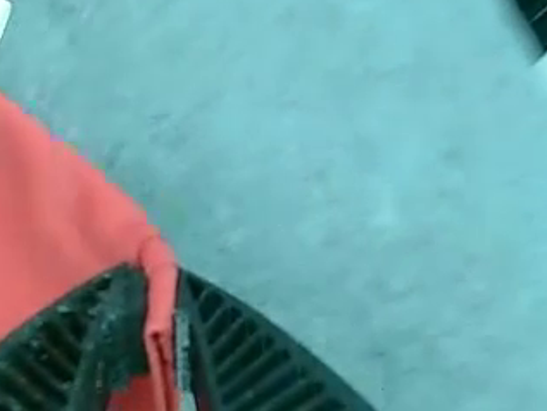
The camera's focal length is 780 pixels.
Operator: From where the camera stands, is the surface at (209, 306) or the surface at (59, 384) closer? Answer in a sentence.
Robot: The closer one is the surface at (59, 384).
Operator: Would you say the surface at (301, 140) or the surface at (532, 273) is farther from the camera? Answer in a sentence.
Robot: That would be the surface at (532, 273).
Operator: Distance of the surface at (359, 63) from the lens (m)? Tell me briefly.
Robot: 0.324 m.
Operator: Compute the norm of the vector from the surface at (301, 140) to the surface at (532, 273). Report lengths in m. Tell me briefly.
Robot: approx 0.131 m
